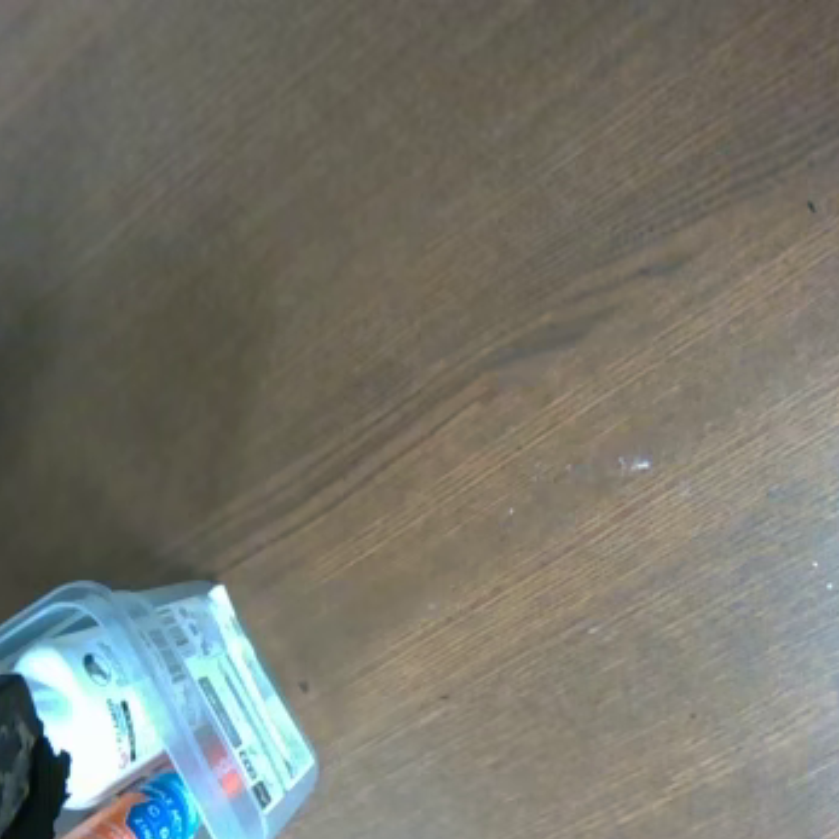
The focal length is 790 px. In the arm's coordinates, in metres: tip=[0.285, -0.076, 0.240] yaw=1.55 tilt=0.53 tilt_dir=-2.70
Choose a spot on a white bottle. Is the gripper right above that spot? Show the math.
White bottle: at (100, 724)
Going straight down, the gripper lands at: (564, 540)
Offset right in the image ≈ -0.161 m
Offset up in the image ≈ -0.064 m
Image right, in the arm's axes = (cos(yaw), sin(yaw)) = (cos(1.55), sin(1.55)) = (0.021, 1.000)
Image up, in the arm's axes = (-sin(yaw), cos(yaw)) = (-1.000, 0.021)
Move = offset right × image right + offset up × image up = -0.161 × (0.021, 1.000) + (-0.064) × (-1.000, 0.021) = (0.061, -0.162) m
New position = tip + move = (0.285, -0.076) + (0.061, -0.162) = (0.346, -0.238) m
Distance to move = √(0.061² + (-0.162)²) = 0.173 m
Lined up (within 0.02 m)? 0.173 ≥ 0.02, so no
